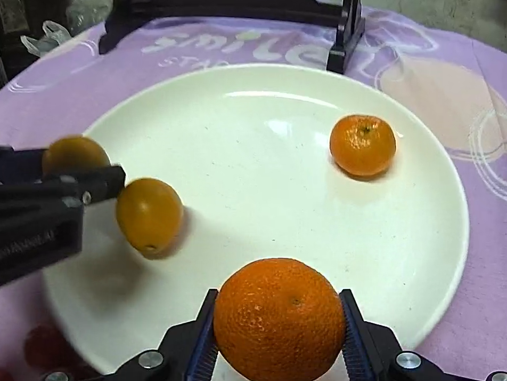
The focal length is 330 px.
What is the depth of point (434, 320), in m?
0.12
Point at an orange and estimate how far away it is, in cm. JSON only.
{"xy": [277, 312], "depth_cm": 9.1}
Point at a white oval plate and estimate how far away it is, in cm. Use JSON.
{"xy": [239, 139], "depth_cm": 23.8}
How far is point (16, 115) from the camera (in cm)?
28.7
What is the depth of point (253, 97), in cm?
25.8
